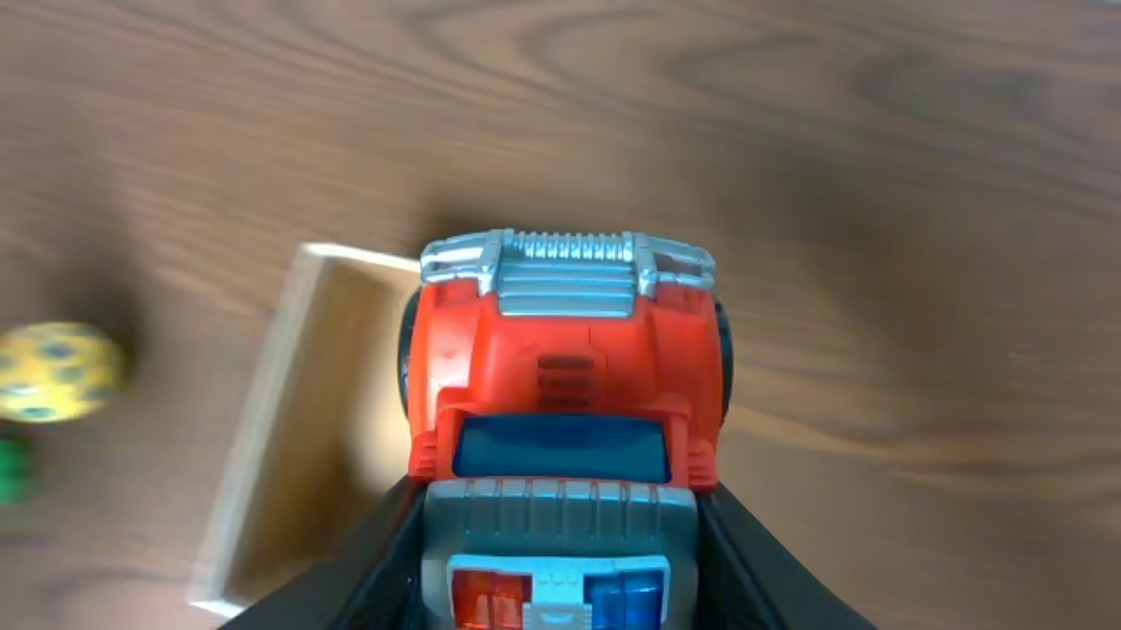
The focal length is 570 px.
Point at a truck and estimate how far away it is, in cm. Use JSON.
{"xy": [563, 524], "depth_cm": 7.6}
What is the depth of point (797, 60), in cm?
39.4
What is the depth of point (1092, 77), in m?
0.373
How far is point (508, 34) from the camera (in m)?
0.419
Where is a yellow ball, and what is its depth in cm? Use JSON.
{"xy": [60, 359], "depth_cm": 36.2}
